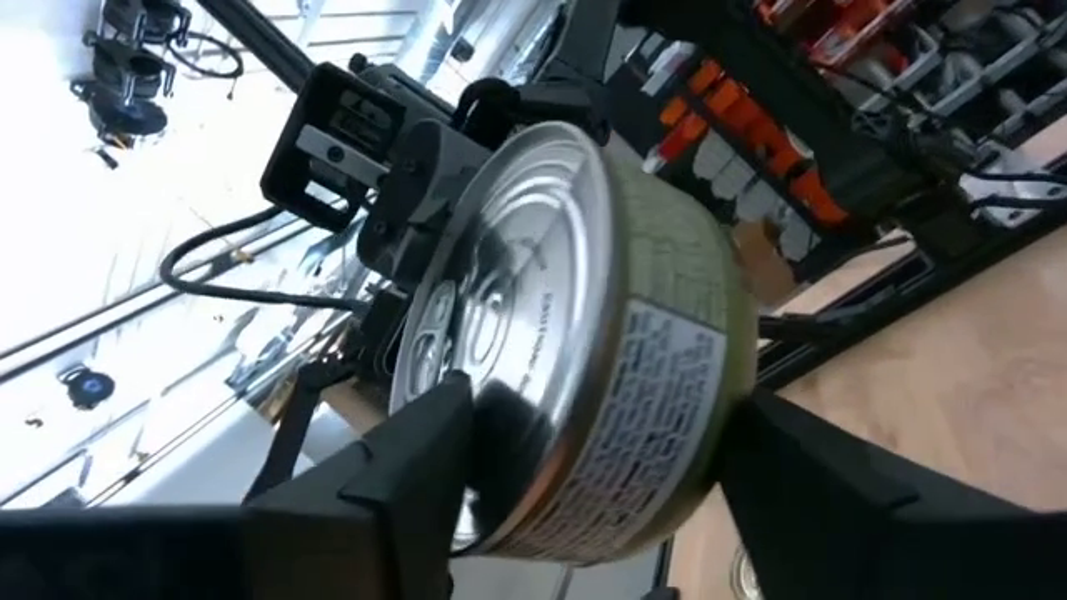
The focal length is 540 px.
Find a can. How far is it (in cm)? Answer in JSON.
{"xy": [584, 305], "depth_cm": 8.5}
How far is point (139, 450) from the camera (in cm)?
388.1
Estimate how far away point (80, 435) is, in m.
3.548
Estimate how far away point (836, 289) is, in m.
0.704
